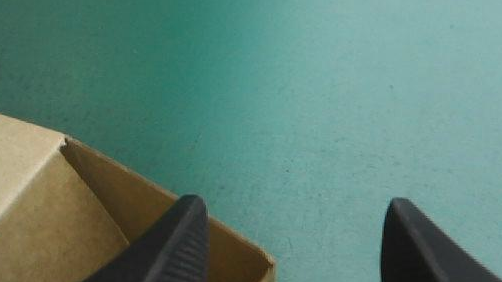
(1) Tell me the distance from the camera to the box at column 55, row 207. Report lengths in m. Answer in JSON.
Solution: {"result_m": 0.217}
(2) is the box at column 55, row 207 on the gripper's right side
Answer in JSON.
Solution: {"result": false}
